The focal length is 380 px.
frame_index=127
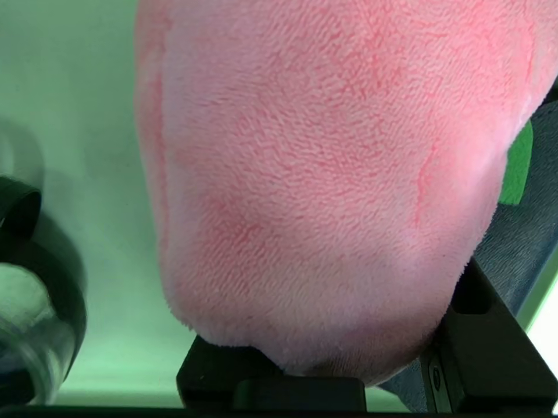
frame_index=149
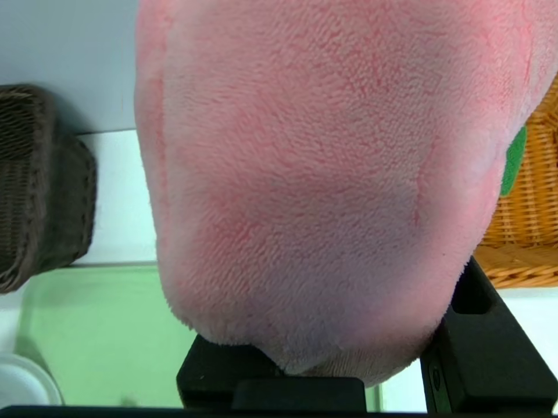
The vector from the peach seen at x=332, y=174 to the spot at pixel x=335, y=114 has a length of 0.009 m.
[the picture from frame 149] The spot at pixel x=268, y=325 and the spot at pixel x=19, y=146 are 0.509 m apart.
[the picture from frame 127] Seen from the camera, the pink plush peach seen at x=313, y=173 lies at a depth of 0.060 m.
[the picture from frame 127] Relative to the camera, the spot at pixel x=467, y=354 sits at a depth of 0.066 m.
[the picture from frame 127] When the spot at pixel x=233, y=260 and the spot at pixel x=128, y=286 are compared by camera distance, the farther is the spot at pixel x=128, y=286.
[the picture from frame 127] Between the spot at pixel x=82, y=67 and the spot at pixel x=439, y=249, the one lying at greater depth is the spot at pixel x=82, y=67.
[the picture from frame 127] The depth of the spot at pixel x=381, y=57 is 0.055 m.
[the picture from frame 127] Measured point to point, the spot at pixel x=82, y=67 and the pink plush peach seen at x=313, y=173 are 0.113 m apart.
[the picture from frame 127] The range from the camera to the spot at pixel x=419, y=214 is 0.063 m.
